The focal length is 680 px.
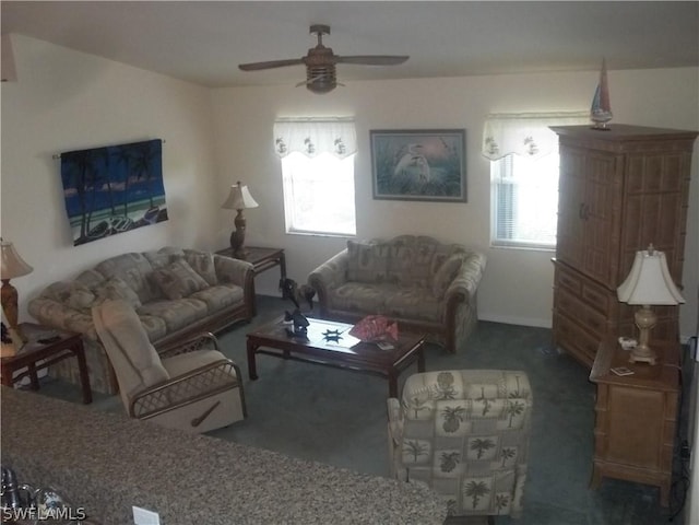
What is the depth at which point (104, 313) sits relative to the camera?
4.50 metres

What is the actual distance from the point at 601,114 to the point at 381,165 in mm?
2488

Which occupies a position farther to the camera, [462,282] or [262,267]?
[262,267]

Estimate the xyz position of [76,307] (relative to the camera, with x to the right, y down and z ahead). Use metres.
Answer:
(-2.31, 0.38, 5.78)

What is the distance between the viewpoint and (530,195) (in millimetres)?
6523

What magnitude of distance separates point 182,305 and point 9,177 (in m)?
1.82

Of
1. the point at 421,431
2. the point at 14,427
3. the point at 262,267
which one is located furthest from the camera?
the point at 262,267

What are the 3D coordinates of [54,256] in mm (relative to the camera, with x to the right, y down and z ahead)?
(-2669, -54, 6156)

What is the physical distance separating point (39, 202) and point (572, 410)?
4745mm

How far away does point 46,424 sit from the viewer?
209cm

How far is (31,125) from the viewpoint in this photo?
19.1 feet

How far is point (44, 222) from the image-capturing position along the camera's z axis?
237 inches

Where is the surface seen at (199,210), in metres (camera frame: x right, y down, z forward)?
(-1.73, -0.60, 7.84)

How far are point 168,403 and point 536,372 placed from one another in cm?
300

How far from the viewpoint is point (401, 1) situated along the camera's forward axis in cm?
412

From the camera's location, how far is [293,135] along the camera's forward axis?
746cm

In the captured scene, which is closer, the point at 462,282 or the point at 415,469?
the point at 415,469

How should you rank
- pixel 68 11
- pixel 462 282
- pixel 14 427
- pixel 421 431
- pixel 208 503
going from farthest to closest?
pixel 462 282, pixel 68 11, pixel 421 431, pixel 14 427, pixel 208 503

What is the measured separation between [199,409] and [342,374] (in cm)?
148

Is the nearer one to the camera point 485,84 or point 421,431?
point 421,431

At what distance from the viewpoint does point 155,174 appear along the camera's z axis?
708 cm

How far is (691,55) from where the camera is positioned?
5055mm

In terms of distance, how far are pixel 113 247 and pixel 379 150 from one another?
285cm
